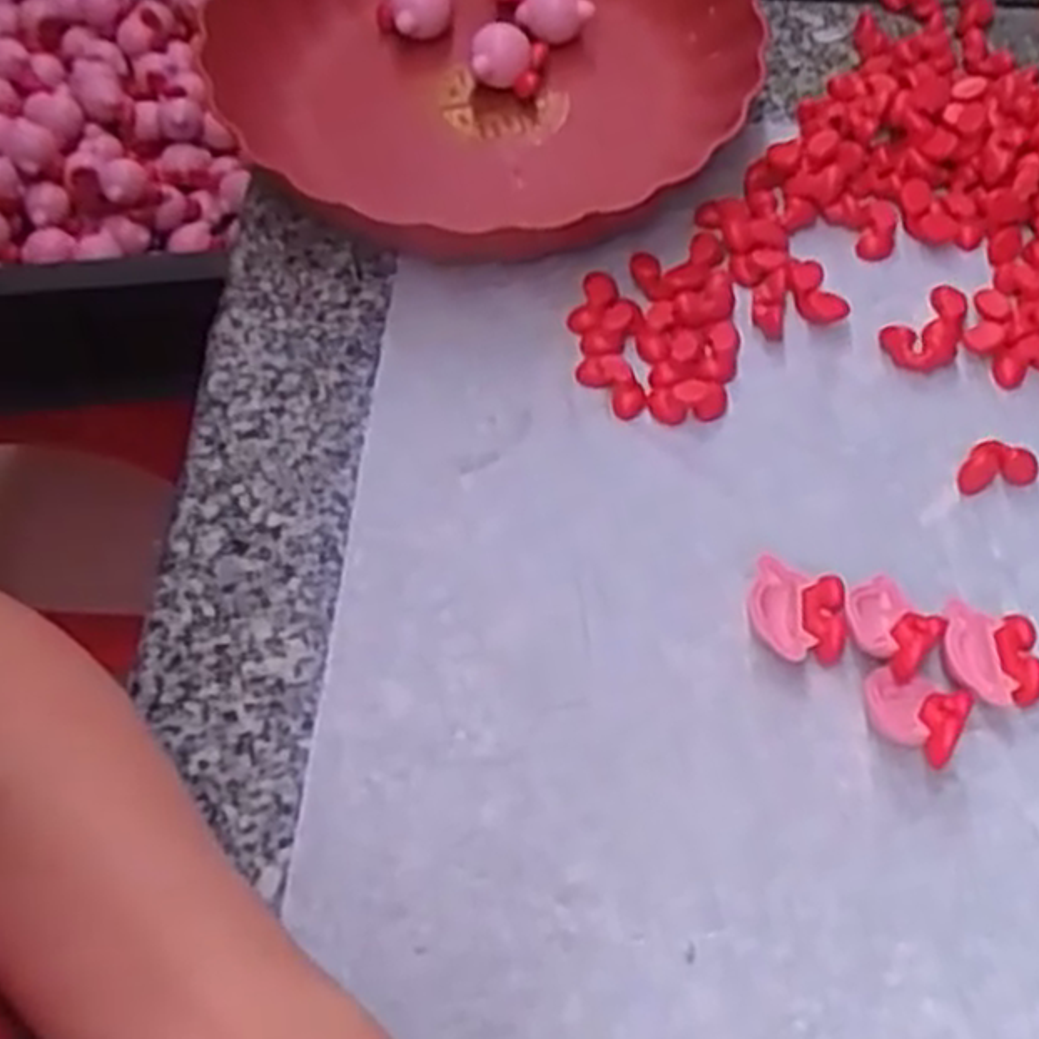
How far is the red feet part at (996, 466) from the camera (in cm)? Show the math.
Opposite edges: (955, 478), (1038, 463)
Physical size ≈ 3.3 cm
Size in pixels = √((1038 − 955)² + (478 − 463)²) = 84 px
Focal length ≈ 1240 px
Distance from the camera = focal length × physical size / size in pixels = 1240 × 3.3 / 84 = 48.7 cm
